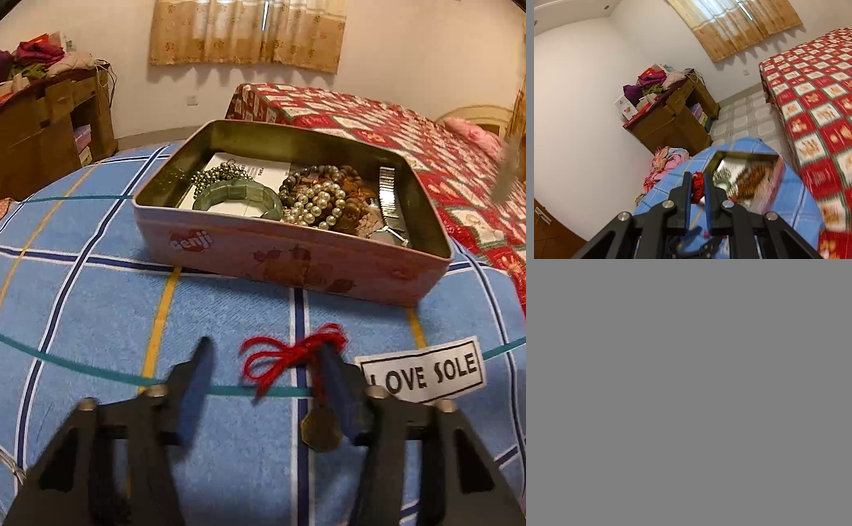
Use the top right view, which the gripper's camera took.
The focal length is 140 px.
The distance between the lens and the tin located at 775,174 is 0.7 ft.
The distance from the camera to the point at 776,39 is 4.8 ft.
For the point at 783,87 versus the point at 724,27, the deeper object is the point at 724,27.
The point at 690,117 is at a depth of 4.9 ft.
